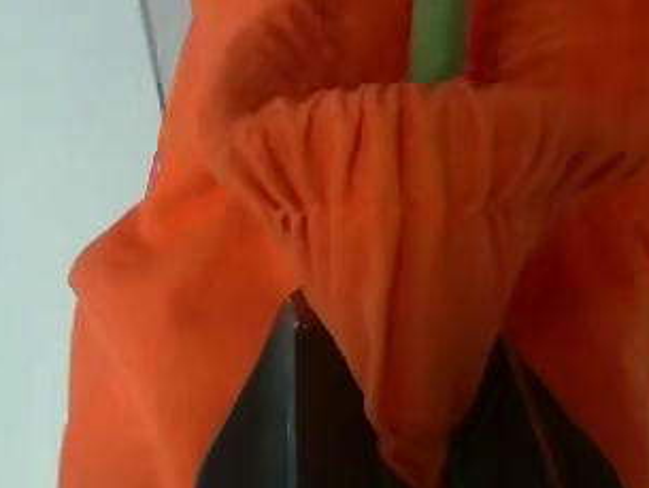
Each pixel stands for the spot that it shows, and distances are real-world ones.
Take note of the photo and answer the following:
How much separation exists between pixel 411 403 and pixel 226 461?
0.015m

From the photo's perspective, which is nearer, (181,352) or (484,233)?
(484,233)

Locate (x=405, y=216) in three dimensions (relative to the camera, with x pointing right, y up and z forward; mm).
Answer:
(6, 2, 64)

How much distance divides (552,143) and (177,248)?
6.6 centimetres

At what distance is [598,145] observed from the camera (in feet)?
0.221

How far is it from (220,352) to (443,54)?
5.1 centimetres

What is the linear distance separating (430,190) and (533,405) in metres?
0.020

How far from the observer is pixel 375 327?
6.5cm

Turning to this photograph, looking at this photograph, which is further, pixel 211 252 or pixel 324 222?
pixel 211 252

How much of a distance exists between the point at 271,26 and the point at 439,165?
3.0cm

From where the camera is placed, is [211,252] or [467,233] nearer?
[467,233]

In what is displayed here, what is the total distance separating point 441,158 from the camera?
0.063 m

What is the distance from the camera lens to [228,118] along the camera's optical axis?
7.6cm

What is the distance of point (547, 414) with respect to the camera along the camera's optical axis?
69mm

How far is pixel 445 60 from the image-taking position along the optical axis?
7.5 cm

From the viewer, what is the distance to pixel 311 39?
8.3cm

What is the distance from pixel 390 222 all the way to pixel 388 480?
0.77 inches

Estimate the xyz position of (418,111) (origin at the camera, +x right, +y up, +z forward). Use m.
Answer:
(0.007, 0.010, 0.062)

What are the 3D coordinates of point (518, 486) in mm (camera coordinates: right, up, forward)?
(15, -19, 64)

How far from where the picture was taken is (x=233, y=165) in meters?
0.071

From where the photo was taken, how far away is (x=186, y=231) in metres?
0.119
